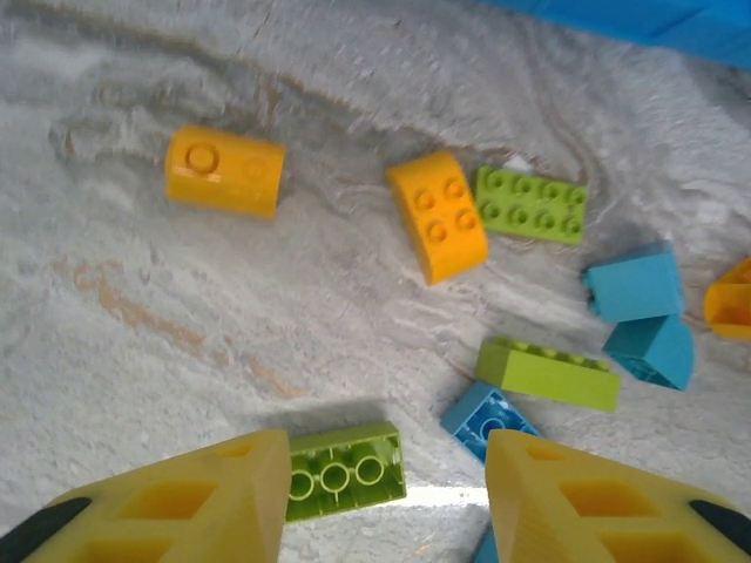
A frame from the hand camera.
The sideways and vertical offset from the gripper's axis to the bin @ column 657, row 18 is 13.2 centimeters to the right and 9.2 centimeters up.
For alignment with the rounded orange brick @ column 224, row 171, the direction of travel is left.
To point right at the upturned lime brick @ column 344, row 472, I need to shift 1.9 centimeters to the left and 9.6 centimeters down.
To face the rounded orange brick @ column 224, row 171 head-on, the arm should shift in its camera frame up.
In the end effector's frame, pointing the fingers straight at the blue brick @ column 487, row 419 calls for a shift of 4.9 centimeters to the right and 8.4 centimeters down.
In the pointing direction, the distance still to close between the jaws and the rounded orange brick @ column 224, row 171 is 12.0 centimeters.
